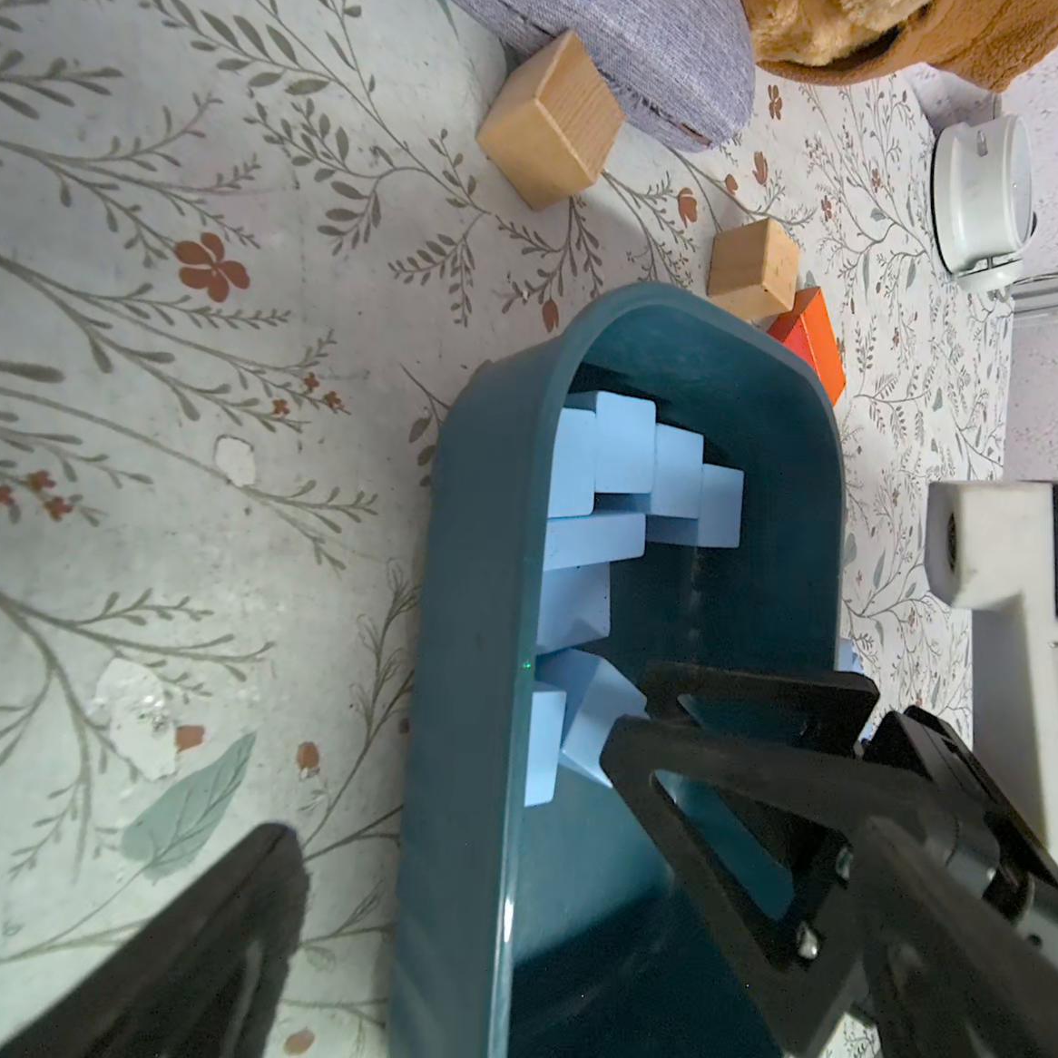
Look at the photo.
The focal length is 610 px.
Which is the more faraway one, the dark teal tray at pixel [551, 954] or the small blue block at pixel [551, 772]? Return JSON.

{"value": "dark teal tray"}

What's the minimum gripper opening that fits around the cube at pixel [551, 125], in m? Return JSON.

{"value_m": 0.041}

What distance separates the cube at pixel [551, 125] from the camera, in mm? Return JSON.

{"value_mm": 178}

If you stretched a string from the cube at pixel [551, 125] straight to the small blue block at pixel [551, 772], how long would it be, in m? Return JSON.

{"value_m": 0.177}

